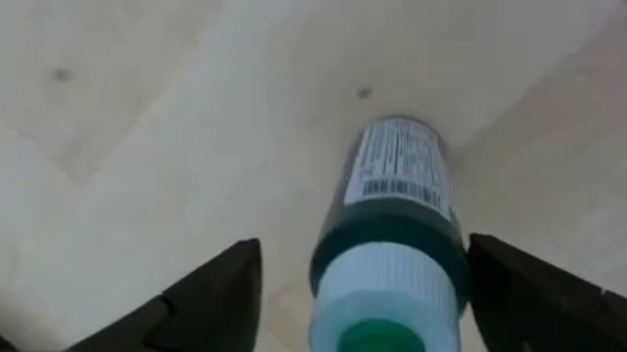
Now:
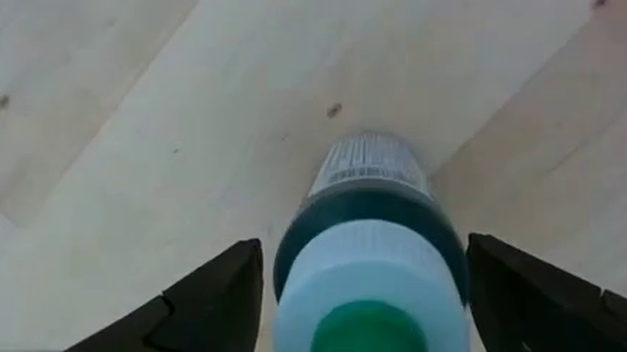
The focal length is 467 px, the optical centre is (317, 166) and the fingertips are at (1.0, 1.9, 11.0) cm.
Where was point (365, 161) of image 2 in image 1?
[397, 169]
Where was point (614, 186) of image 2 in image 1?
[625, 174]
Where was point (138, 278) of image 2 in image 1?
[187, 242]
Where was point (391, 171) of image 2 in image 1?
[417, 186]
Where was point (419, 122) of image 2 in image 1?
[443, 107]
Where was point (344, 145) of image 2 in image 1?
[378, 136]
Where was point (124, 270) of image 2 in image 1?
[175, 233]
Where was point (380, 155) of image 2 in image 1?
[409, 159]
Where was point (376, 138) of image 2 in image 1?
[407, 128]
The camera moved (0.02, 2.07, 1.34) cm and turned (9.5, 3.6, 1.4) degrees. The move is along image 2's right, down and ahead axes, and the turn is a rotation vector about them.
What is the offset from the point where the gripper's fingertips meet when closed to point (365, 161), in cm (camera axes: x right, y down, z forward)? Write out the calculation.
Same point in image 1: (397, 169)
Lens distortion: small
Without the rotation = (397, 169) rotated by (-9.5, -3.6, -1.4) degrees = (369, 245)
Disparity in y = 245 − 161 = 84 px
Pixels from centre = 245 − 166 = 79 px
Depth = (focal length × move down − pixels from centre × move ahead) ÷ disparity = (467 × 2.07 − 79 × 1.34) ÷ 84 = (966.69 − 105.86) ÷ 84 = 860.83 ÷ 84 = 10.2 cm
Right of the camera = (x − centre x) × depth ÷ focal length = (365 − 317) × 10.2 ÷ 467 = 1.0 cm
Down from the camera = (y − centre y) × depth ÷ focal length = (161 − 166) × 10.2 ÷ 467 = -0.1 cm
From the fingertips = (right, down, depth) − fingertips = (1.0, -0.1, 10.2) − (1.0, 1.9, 11.0) = (0.0, -2.0, -0.8) cm
Would the fingertips close on that exact spot? no
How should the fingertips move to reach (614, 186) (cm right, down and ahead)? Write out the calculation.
Same point in image 1: (625, 174)
Lens distortion: small
Without the rotation = (625, 174) rotated by (-9.5, -3.6, -1.4) degrees = (590, 244)
Disparity in y = 244 − 186 = 58 px
Pixels from centre = 244 − 166 = 78 px
Depth = (focal length × move down − pixels from centre × move ahead) ÷ disparity = (467 × 2.07 − 78 × 1.34) ÷ 58 = (966.69 − 104.52) ÷ 58 = 862.17 ÷ 58 = 14.9 cm
Right of the camera = (x − centre x) × depth ÷ focal length = (614 − 317) × 14.9 ÷ 467 = 9.5 cm
Down from the camera = (y − centre y) × depth ÷ focal length = (186 − 166) × 14.9 ÷ 467 = 0.6 cm
From the fingertips = (right, down, depth) − fingertips = (9.5, 0.6, 14.9) − (1.0, 1.9, 11.0) = (8.5, -1.3, 3.9) cm
Would the fingertips close on that exact spot? no
